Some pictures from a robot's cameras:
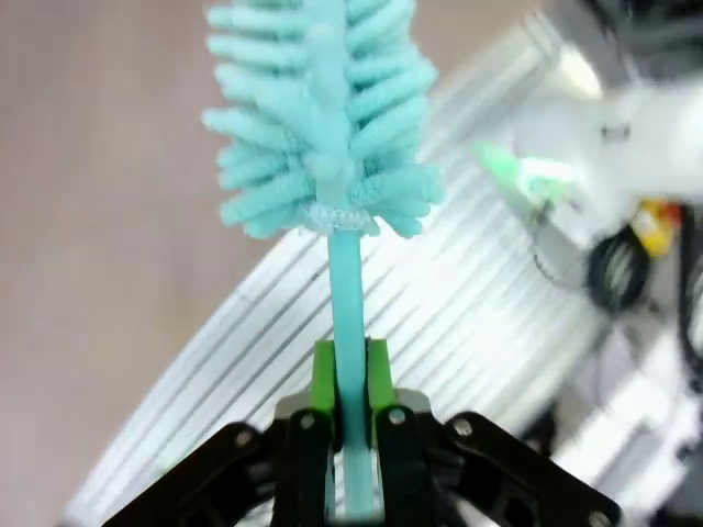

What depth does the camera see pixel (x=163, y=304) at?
27.8 cm
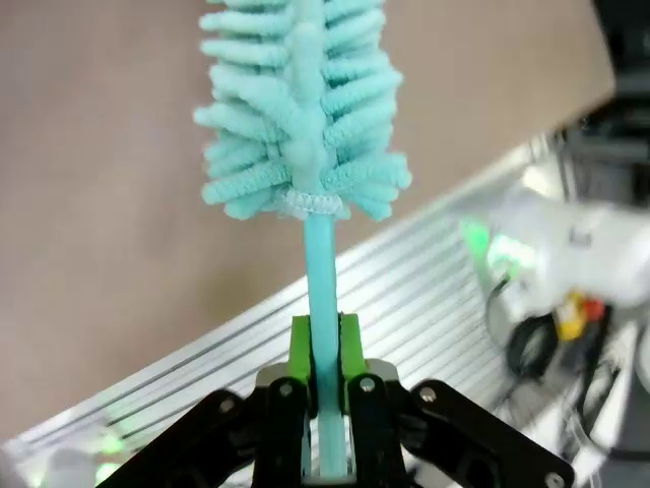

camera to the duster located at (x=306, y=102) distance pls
9.9 cm
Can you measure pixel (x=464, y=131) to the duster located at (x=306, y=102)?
27.7 cm
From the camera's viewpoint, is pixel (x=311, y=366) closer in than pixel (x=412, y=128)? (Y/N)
Y
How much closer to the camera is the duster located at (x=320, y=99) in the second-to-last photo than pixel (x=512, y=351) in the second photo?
52.4 cm
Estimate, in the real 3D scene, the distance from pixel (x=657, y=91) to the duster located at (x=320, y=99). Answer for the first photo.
36.8 cm
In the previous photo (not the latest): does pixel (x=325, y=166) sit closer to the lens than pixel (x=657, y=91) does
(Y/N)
Y
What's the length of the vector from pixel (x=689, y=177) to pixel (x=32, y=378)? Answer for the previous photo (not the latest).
60.3 cm
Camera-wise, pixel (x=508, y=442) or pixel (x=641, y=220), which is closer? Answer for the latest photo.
pixel (x=508, y=442)
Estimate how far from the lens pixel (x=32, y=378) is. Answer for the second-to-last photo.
26.2 cm
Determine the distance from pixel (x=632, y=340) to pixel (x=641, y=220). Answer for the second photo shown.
50.4 cm
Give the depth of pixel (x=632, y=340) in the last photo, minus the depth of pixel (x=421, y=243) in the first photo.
16.2 cm
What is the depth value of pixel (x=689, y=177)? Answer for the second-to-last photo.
25.2 cm
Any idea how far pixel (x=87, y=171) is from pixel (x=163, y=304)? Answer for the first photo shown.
11.6 cm
